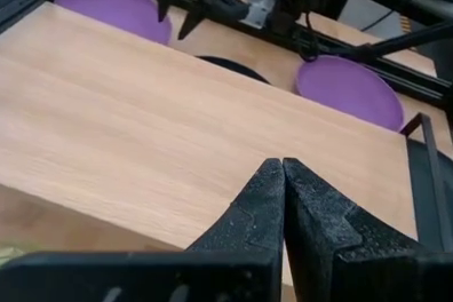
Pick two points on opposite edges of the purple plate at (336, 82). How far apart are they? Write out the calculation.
Physical size ~ 18.4 cm
Endpoints: (300, 69), (402, 107)
Size in the image = sqrt((402 - 300)**2 + (107 - 69)**2) = 109 px
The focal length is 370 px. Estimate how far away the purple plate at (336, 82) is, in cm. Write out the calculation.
Distance = focal length * physical size / size in the image = 370 * 18.4 / 109 = 62.5 cm
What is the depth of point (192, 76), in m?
0.366
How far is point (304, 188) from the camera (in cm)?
8.3
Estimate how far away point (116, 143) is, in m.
0.289
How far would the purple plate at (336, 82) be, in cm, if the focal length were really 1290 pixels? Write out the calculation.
Distance = focal length * physical size / size in the image = 1290 * 18.4 / 109 = 217.8 cm
